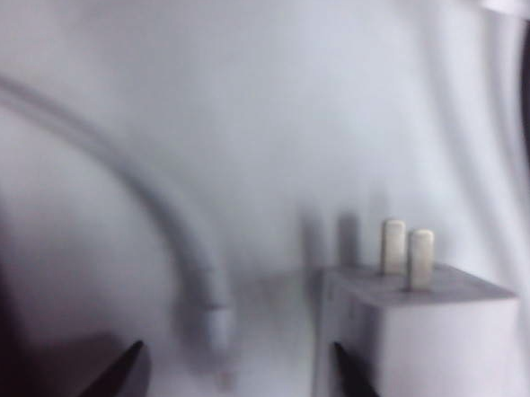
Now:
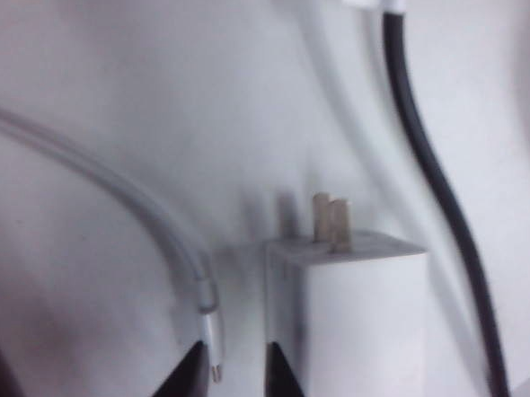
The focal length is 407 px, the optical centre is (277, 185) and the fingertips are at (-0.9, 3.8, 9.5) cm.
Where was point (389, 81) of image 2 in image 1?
[518, 102]
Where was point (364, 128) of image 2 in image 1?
[471, 151]
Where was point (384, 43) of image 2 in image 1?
[522, 58]
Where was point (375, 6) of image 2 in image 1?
[520, 14]
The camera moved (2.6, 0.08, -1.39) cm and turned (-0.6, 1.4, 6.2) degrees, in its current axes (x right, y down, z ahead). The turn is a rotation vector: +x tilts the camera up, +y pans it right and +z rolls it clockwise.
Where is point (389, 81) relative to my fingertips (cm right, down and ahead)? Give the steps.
In image 1: (518, 102)
Lens distortion: small
Without the rotation = (518, 102) rotated by (0.6, -1.4, -6.2) degrees = (495, 74)
Shift in x = 495 - 389 = 106 px
Pixels from centre = 495 - 277 = 218 px
Depth = (focal length * move right - pixels from centre * move ahead) / shift = (407 * 2.6 - 218 * (-1.39)) / 106 = (1058.2 - (-303.02)) / 106 = 1361.22 / 106 = 12.8 cm
Right of the camera = (x - centre x) * depth / focal length = (389 - 277) * 12.8 / 407 = 3.5 cm
Down from the camera = (y - centre y) * depth / focal length = (81 - 185) * 12.8 / 407 = -3.3 cm
Offset = (right, down, depth) - fingertips = (3.5, -3.3, 12.8) - (-0.9, 3.8, 9.5) = (4.4, -7.1, 3.3) cm
Would the fingertips close on that exact spot? no
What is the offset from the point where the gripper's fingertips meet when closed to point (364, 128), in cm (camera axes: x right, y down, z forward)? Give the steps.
In image 1: (471, 151)
Lens distortion: small
Without the rotation = (471, 151) rotated by (0.6, -1.4, -6.2) degrees = (454, 127)
Shift in x = 454 - 364 = 90 px
Pixels from centre = 454 - 277 = 177 px
Depth = (focal length * move right - pixels from centre * move ahead) / shift = (407 * 2.6 - 177 * (-1.39)) / 90 = (1058.2 - (-246.03)) / 90 = 1304.23 / 90 = 14.5 cm
Right of the camera = (x - centre x) * depth / focal length = (364 - 277) * 14.5 / 407 = 3.1 cm
Down from the camera = (y - centre y) * depth / focal length = (128 - 185) * 14.5 / 407 = -2.0 cm
Offset = (right, down, depth) - fingertips = (3.1, -2.0, 14.5) - (-0.9, 3.8, 9.5) = (4.0, -5.8, 5.0) cm
Would the fingertips close on that exact spot? no
